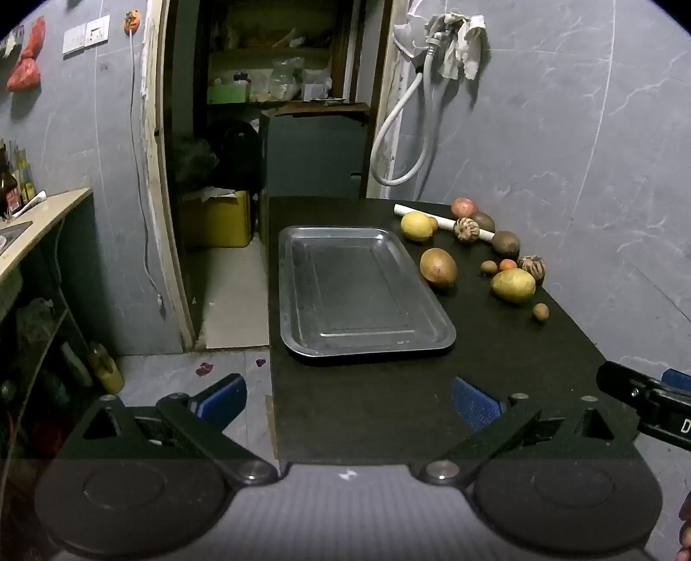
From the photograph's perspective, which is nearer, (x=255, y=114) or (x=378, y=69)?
(x=378, y=69)

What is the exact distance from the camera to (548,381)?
0.344m

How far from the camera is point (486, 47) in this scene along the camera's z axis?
562mm

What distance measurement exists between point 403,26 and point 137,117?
81.5 cm

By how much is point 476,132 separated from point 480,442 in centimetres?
80.7

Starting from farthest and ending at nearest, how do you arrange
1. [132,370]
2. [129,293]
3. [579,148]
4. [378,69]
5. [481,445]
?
[132,370]
[129,293]
[378,69]
[579,148]
[481,445]

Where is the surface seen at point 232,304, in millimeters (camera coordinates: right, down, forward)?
(-581, 36, 1511)

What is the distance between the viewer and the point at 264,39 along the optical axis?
1.538 meters

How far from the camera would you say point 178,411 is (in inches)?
3.24

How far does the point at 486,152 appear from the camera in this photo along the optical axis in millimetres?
660

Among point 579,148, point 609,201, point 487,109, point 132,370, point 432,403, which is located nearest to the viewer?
point 432,403

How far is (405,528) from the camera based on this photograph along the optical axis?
41 millimetres

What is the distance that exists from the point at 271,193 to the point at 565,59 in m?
1.202

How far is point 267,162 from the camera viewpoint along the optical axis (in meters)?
1.234

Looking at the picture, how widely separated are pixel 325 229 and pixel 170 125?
77.4cm

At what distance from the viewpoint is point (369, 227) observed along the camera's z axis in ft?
1.927

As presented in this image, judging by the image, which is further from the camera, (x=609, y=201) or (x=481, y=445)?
(x=609, y=201)

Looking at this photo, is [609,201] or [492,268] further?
[492,268]

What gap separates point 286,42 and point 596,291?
7.164 feet

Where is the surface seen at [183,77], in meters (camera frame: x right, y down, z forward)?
(-1.052, -1.378, 1.469)

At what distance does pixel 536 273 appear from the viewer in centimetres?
51.4

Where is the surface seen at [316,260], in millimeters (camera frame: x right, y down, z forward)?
(-55, -57, 503)

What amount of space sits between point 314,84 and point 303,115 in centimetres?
86.0
